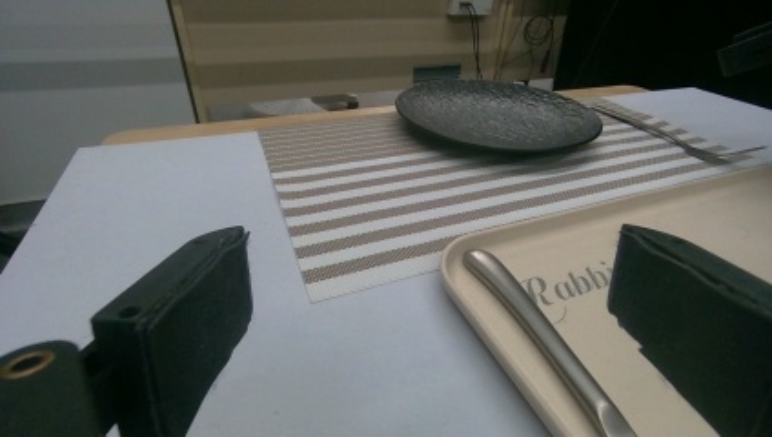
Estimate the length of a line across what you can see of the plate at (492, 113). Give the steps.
Actual size ≈ 20.1 cm
Opposite edges: (395, 101), (601, 129)
Apparent size = sqrt((601 - 395)^2 + (129 - 101)^2) = 208 px
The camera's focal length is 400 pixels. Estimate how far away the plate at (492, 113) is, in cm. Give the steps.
Depth = focal length * actual size / apparent size = 400 * 20.1 / 208 = 38.7 cm
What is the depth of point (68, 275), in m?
0.21
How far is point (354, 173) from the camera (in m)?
0.33
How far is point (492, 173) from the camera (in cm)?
33.4
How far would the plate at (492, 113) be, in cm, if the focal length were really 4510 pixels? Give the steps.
Depth = focal length * actual size / apparent size = 4510 * 20.1 / 208 = 435.8 cm
